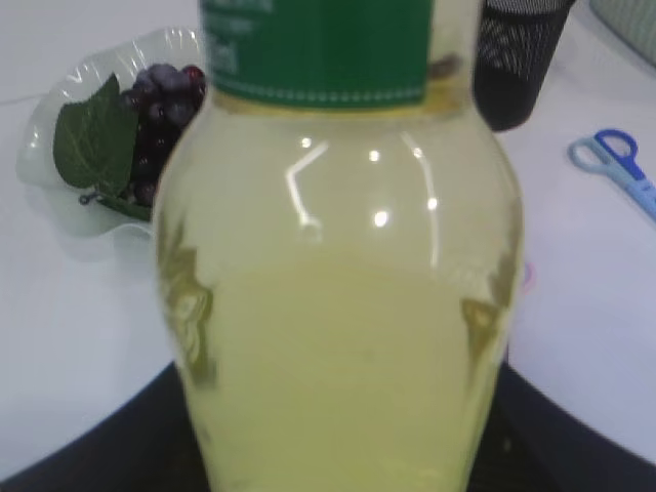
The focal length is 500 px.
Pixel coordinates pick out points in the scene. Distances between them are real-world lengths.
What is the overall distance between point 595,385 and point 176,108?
12.24 inches

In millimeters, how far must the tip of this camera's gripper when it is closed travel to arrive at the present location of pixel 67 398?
249

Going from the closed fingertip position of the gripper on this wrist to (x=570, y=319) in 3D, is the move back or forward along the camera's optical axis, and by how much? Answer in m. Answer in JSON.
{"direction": "forward", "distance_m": 0.203}

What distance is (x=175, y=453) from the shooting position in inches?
3.04

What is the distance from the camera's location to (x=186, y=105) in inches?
13.23

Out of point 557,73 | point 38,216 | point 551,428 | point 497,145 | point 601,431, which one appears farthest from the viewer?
point 557,73

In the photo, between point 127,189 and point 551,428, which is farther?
point 127,189

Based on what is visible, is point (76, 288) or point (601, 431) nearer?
point (601, 431)

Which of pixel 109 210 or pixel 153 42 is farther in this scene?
pixel 153 42

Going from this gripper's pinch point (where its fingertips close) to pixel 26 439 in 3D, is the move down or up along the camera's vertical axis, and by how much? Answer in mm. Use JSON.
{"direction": "down", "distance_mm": 87}

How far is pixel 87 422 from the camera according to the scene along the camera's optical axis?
29.3 centimetres

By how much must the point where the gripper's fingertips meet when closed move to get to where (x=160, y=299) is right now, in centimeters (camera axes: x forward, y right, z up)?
(21.5, -11.4, -1.5)

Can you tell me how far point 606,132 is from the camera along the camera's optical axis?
1.350ft

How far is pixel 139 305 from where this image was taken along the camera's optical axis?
0.34 m

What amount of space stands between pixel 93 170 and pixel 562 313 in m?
0.32

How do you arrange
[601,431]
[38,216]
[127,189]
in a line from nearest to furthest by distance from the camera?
[601,431] → [127,189] → [38,216]

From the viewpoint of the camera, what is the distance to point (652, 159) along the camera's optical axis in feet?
1.32

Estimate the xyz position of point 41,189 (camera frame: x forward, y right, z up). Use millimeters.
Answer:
(399, -225, 31)

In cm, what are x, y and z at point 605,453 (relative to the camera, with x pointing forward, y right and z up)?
(7.0, 3.8, -3.1)

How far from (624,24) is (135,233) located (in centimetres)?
47.2

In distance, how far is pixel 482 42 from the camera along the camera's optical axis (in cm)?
37.2

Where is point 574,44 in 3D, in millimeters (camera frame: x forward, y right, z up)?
(487, 236, 177)

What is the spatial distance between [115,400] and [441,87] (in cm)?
35.2

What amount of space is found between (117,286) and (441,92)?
1.016ft

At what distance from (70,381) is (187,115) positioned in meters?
0.18

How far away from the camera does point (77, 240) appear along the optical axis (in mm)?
370

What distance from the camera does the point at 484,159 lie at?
411 millimetres
